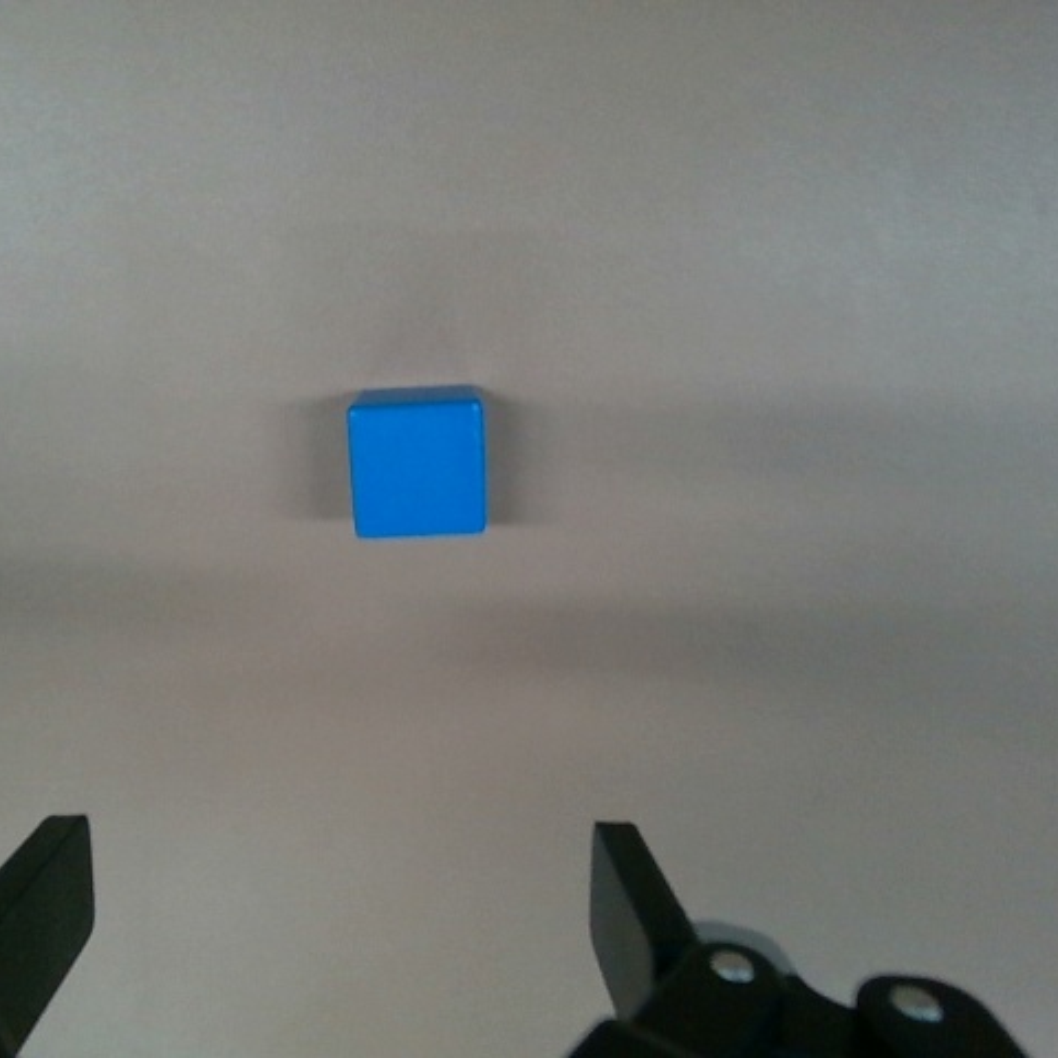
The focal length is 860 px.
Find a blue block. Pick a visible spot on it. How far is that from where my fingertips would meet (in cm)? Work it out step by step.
Where the fingertips would meet: pixel (350, 843), depth ≈ 16.4 cm
Blue block: pixel (413, 439), depth ≈ 30.9 cm
Ahead = object depth - fingertip depth = 30.9 - 16.4 = 14.5 cm
Right of the fingertips ≈ 1.3 cm
Down from the fingertips ≈ -9.3 cm
Total distance = sqrt(ahead^2 + right^2 + down^2) = sqrt(14.5^2 + 1.3^2 + (-9.3)^2) = 17.3 cm
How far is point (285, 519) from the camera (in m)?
0.370
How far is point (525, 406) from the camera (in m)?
0.353
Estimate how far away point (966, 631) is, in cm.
37.4
